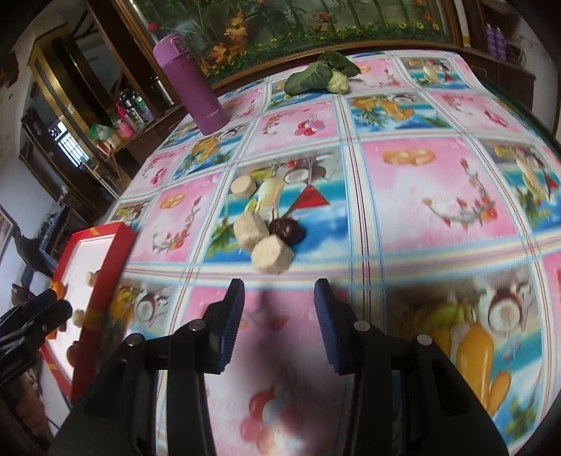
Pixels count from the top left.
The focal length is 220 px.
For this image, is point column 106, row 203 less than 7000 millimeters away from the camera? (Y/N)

Y

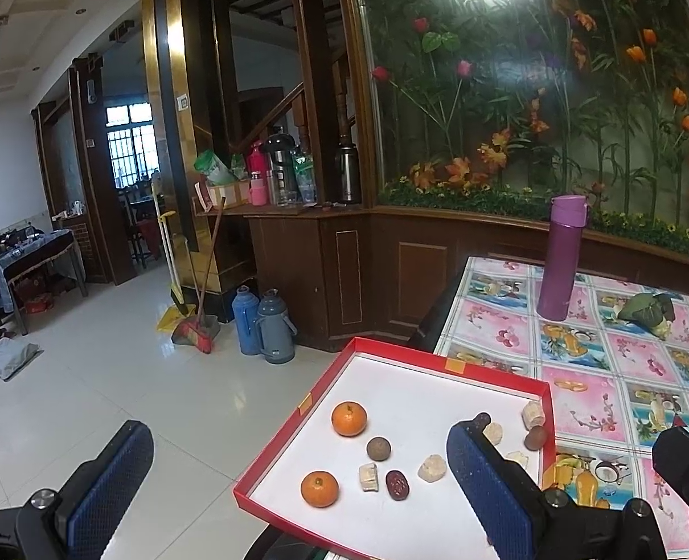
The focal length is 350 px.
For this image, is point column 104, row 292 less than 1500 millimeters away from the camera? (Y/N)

N

